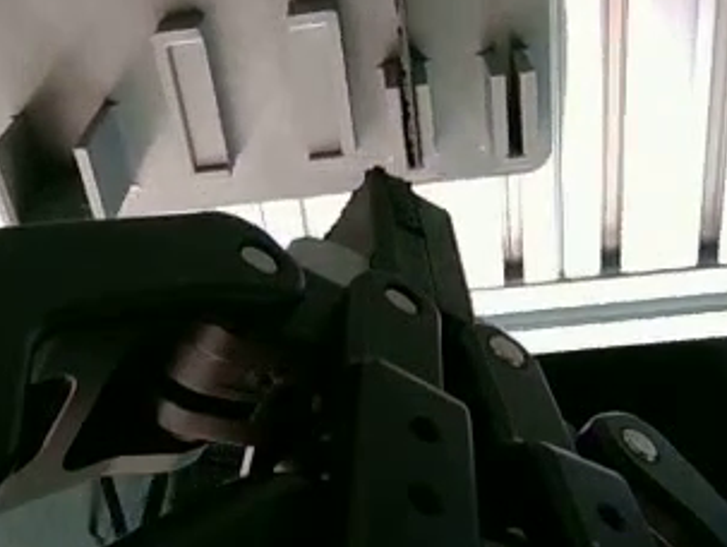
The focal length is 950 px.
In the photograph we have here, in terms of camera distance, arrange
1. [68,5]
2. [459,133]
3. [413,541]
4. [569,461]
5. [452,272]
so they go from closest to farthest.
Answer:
[413,541] < [569,461] < [452,272] < [68,5] < [459,133]

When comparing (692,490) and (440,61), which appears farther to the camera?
(440,61)

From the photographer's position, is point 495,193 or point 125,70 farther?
point 495,193

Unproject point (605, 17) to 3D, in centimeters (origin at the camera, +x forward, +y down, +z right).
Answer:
(34.2, -9.0, 8.6)

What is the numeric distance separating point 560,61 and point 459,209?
69mm

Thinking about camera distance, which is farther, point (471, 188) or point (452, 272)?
point (471, 188)

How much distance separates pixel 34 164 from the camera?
1.161ft

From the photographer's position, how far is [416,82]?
1.074 feet

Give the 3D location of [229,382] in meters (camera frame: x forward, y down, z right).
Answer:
(0.112, 0.013, -0.016)

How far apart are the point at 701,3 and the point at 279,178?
164 mm

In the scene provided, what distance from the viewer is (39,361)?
9.1cm

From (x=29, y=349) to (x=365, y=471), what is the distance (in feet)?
0.106

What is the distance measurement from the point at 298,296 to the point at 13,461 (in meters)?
0.048

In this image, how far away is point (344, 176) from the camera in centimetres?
36.4

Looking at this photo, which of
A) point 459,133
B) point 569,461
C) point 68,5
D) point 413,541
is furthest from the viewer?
point 459,133

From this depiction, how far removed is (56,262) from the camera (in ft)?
0.320

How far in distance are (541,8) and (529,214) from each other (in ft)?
0.275

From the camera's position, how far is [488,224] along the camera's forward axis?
0.385 m

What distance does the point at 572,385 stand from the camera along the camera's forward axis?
4.623 feet

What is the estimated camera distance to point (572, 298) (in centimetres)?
40.3

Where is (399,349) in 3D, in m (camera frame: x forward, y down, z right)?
(0.114, 0.009, 0.004)

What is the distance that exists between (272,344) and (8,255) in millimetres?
33

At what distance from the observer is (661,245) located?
390 millimetres
